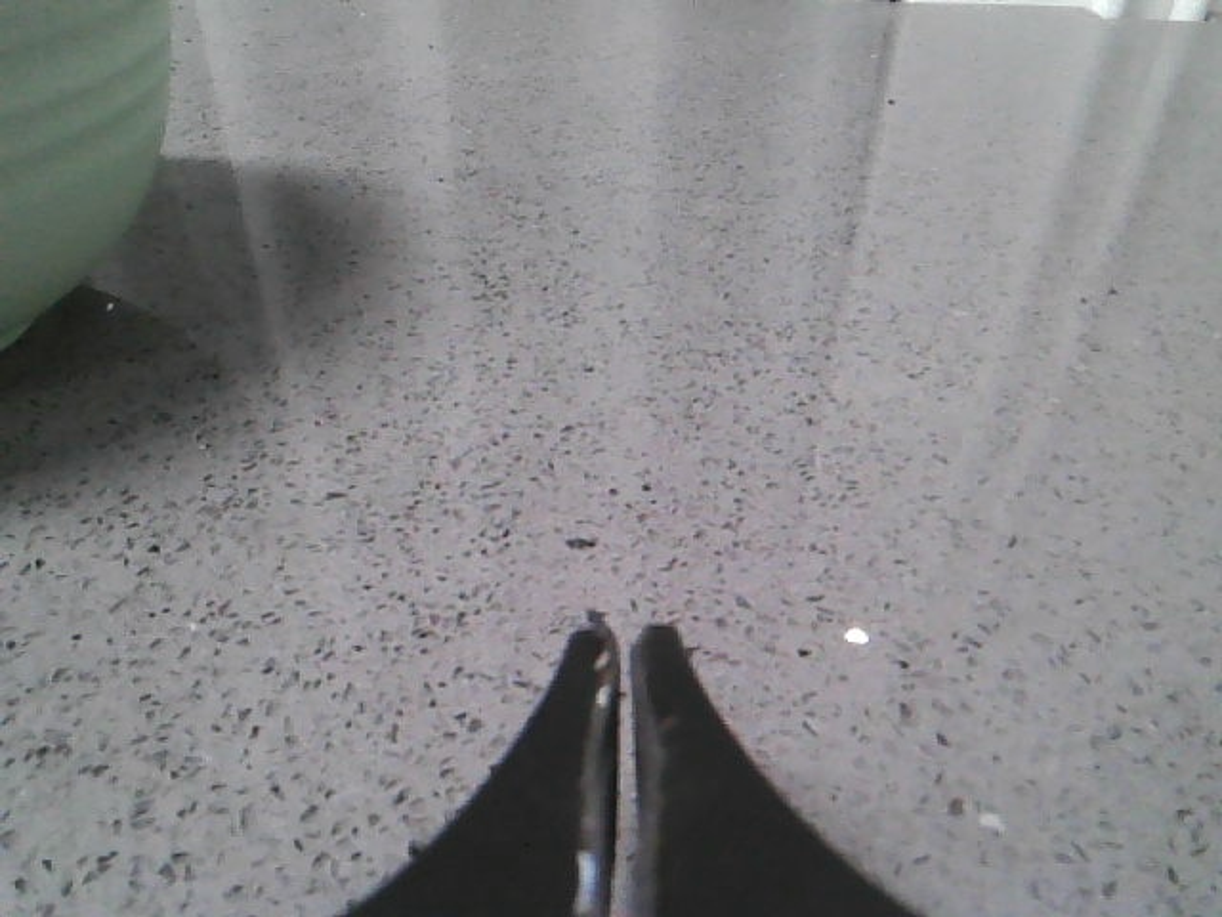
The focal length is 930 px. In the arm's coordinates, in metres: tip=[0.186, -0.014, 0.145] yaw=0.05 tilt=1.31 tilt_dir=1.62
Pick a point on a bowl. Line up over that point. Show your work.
Bowl: pixel (67, 134)
Going straight down, the gripper lands at: (625, 855)
Gap right in the picture ≈ -0.108 m
Gap up in the picture ≈ 0.115 m
Picture right, in the arm's axes = (cos(yaw), sin(yaw)) = (cos(0.05), sin(0.05)) = (0.999, 0.050)
Picture up, in the arm's axes = (-sin(yaw), cos(yaw)) = (-0.050, 0.999)
Move = gap right × picture right + gap up × picture up = -0.108 × (0.999, 0.050) + 0.115 × (-0.050, 0.999) = (-0.114, 0.109) m
Goal = tip + move = (0.186, -0.014) + (-0.114, 0.109) = (0.072, 0.095) m
Distance to move = √((-0.114)² + 0.109²) = 0.158 m
Lined up already (within 0.02 m)? 0.158 ≥ 0.02, so no
